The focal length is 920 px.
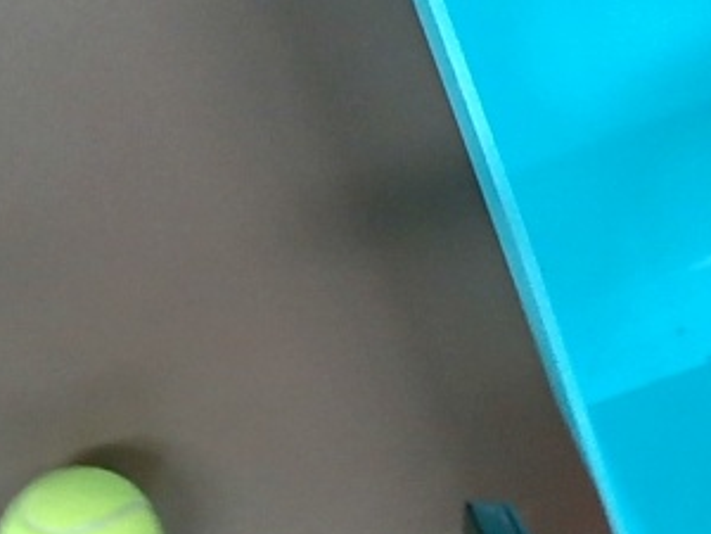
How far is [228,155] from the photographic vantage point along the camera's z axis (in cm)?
36.5

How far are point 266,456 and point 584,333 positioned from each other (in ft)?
0.49

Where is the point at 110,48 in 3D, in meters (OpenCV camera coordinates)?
(-0.096, -0.085, 0.344)

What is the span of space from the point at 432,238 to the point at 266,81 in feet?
0.31

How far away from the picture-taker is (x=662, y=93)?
1.233 feet

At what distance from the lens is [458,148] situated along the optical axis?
0.38m

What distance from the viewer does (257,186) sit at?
0.37m

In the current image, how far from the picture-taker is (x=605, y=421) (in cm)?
41.0

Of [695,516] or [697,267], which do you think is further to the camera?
[697,267]

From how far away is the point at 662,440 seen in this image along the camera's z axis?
0.39m

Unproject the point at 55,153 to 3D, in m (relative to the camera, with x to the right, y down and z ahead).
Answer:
(-0.120, -0.046, 0.356)

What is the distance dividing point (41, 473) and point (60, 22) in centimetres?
20.1

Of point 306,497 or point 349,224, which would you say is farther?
point 306,497

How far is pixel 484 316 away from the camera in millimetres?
403

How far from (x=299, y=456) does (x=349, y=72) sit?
0.567 ft

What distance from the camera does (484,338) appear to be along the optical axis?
406 millimetres

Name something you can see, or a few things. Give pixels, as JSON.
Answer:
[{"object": "blue bin", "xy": [456, 117]}]
